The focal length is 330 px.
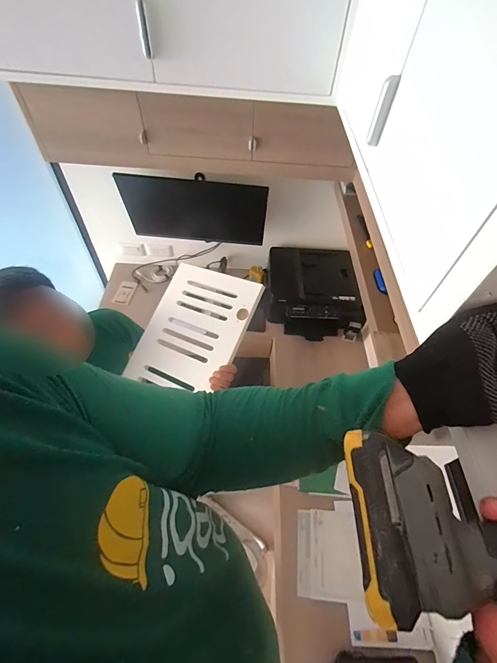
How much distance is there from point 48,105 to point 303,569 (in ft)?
4.765

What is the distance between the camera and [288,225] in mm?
1331

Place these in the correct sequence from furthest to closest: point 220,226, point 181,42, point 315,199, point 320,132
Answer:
point 220,226 → point 315,199 → point 320,132 → point 181,42

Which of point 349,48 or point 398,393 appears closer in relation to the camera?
point 398,393

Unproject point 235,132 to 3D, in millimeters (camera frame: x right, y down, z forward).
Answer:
(-33, -546, 869)

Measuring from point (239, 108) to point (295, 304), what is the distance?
2.507 ft

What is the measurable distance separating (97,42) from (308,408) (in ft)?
2.434

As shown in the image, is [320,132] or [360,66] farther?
[320,132]

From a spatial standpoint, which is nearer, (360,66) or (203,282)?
(360,66)

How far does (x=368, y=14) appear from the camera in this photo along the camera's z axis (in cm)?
57.8

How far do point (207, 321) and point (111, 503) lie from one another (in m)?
0.754

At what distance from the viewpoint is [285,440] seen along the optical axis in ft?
1.078

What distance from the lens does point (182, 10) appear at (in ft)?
1.739

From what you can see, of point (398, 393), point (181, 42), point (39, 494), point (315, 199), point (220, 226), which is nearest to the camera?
point (39, 494)

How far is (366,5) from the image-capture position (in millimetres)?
563

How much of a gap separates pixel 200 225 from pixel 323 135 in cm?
63.9

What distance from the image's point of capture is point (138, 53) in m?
0.630

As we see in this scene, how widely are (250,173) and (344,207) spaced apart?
34.9 centimetres

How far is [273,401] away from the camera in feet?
1.135

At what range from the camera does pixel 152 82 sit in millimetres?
707

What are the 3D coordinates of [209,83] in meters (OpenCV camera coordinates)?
(-0.087, -0.562, 0.710)

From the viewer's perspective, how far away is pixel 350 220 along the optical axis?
110.6 cm

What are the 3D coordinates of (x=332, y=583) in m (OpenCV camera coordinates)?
(0.243, 0.709, 1.006)
